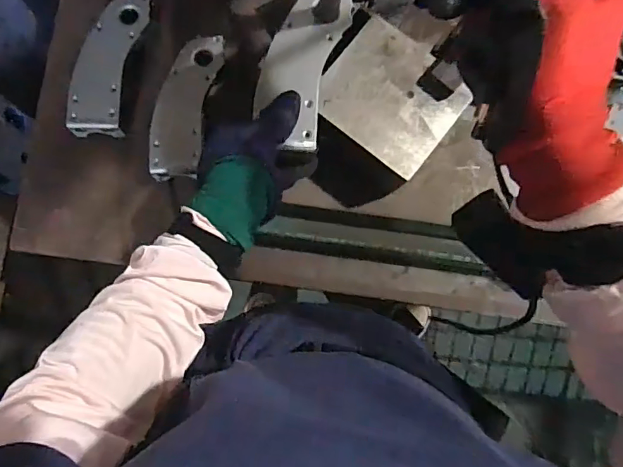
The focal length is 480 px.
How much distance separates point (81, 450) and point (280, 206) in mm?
260

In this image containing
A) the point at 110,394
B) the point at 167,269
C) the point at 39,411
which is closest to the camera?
the point at 39,411

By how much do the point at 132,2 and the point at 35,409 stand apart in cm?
47.4

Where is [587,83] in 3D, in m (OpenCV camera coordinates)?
(0.122, -0.069, 0.229)

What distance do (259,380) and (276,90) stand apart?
0.28 meters

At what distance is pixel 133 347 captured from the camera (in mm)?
339

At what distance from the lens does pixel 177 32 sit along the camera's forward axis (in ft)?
1.97

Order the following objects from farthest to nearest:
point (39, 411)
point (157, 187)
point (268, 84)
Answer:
point (157, 187) → point (268, 84) → point (39, 411)

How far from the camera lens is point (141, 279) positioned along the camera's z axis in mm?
362

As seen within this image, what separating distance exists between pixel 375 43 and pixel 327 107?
7.9 centimetres

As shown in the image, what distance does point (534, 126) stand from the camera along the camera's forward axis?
23.7 cm

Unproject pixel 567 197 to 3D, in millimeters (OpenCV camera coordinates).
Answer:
(122, -18, 247)

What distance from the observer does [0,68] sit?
0.86 meters

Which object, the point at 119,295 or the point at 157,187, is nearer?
the point at 119,295

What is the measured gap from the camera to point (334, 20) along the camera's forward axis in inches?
18.04

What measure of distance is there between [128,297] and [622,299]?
0.31 m

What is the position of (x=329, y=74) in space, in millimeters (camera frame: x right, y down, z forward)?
(14, -155, 464)

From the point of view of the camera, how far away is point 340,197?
0.53m

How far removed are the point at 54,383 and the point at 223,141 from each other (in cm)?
22.4

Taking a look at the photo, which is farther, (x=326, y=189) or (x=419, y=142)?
(x=326, y=189)

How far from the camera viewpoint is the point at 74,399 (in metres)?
0.31

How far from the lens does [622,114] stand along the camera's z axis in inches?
22.24

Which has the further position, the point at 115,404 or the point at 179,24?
the point at 179,24
